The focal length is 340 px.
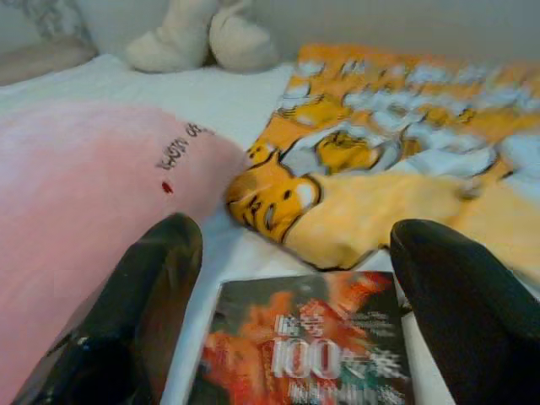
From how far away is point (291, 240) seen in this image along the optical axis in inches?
12.29

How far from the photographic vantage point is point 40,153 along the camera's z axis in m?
0.236

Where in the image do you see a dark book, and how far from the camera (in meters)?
[307, 349], 0.220 meters

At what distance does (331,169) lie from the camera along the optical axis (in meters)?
0.438

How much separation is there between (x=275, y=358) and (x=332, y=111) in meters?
0.516

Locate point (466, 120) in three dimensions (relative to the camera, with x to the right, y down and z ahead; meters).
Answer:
(0.343, -0.140, 0.606)

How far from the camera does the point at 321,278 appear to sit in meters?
0.261

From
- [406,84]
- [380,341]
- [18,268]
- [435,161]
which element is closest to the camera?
[18,268]

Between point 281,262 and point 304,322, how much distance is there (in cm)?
8.5

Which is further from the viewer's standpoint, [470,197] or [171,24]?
[171,24]

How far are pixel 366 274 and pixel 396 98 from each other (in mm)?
565

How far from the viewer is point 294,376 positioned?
208 millimetres

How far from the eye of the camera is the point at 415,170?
435 mm

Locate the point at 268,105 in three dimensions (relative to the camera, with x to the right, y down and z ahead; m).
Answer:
(-0.003, -0.200, 0.729)

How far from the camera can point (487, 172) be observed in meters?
0.432

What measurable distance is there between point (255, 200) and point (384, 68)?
28.01 inches

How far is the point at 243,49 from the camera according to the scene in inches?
36.39

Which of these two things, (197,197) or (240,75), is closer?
(197,197)
